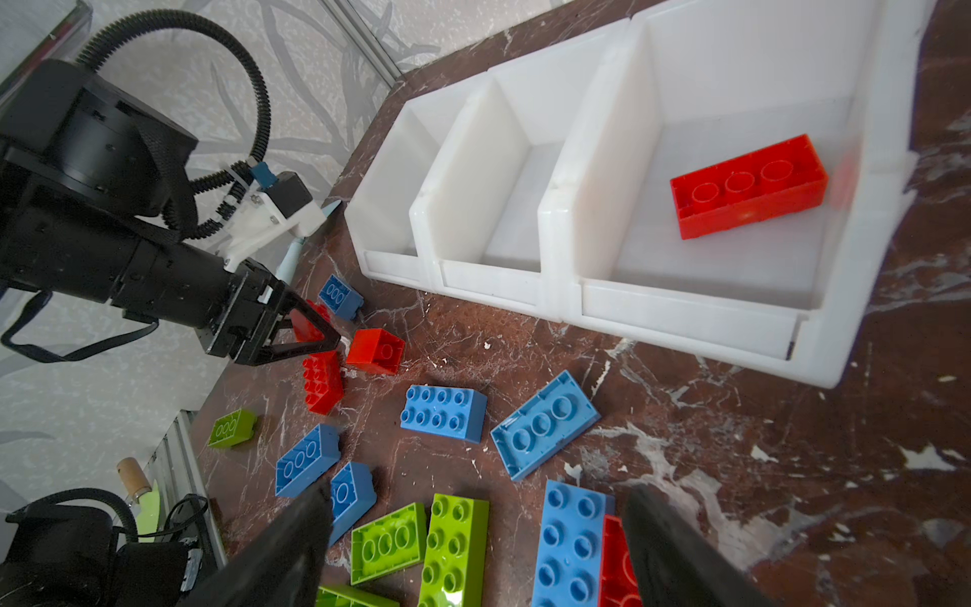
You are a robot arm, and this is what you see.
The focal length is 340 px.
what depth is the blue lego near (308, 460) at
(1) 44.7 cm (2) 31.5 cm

2

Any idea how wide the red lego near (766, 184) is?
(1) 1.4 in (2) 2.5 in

1

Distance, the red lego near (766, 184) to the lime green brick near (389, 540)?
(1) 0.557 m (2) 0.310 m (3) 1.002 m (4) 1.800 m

2

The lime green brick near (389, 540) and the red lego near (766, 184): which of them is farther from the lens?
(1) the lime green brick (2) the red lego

1

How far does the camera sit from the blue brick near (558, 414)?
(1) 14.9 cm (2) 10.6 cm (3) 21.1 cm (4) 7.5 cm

3

